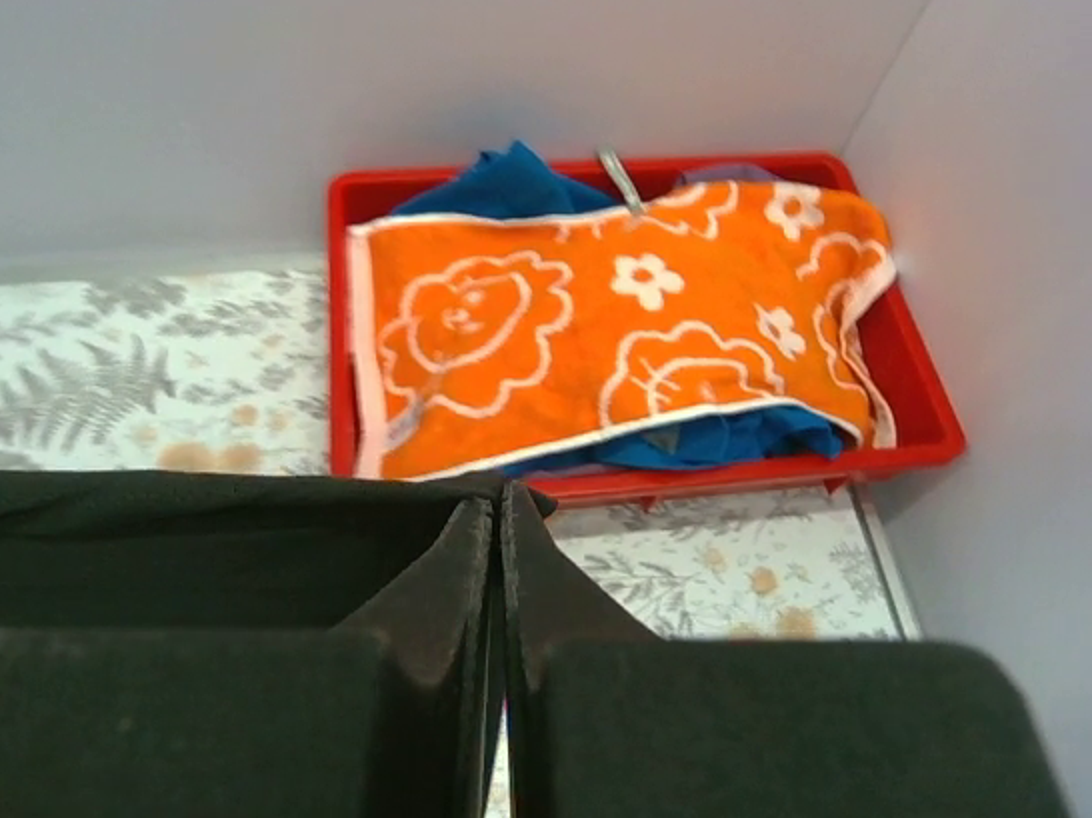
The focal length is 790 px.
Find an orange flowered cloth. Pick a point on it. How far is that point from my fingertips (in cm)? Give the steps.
Where the fingertips would meet: at (497, 500), depth ~ 14.9 cm
Orange flowered cloth: at (515, 341), depth ~ 53.4 cm
Forward = object depth - fingertip depth = 53.4 - 14.9 = 38.5 cm
Right of the fingertips ~ 0.8 cm
Down from the fingertips ~ -5.8 cm
Distance = sqrt(forward**2 + right**2 + down**2) = sqrt(38.5**2 + 0.8**2 + (-5.8)**2) = 38.9 cm
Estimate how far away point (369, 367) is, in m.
0.579
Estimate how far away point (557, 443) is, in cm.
51.1
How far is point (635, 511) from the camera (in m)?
0.589
